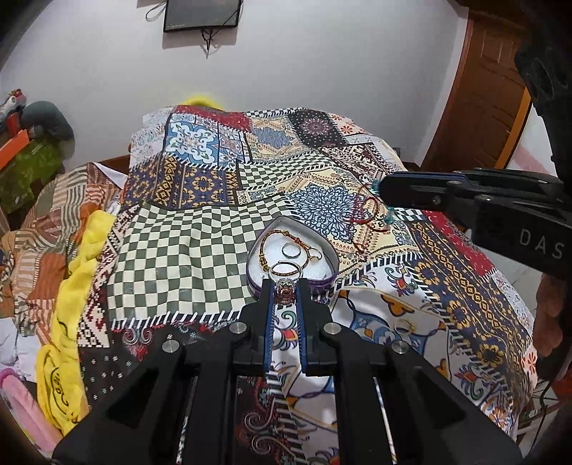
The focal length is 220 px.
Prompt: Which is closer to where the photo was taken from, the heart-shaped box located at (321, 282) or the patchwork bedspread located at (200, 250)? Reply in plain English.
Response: The heart-shaped box is closer to the camera.

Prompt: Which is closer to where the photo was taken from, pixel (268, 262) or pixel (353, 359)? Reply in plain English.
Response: Pixel (353, 359) is closer to the camera.

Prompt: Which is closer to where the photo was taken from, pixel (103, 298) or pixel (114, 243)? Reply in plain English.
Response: Pixel (103, 298) is closer to the camera.

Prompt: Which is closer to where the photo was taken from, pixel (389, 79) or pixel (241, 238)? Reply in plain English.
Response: Pixel (241, 238) is closer to the camera.

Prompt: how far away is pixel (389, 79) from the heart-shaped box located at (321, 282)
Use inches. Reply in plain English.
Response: Roughly 68.8 in in a straight line.

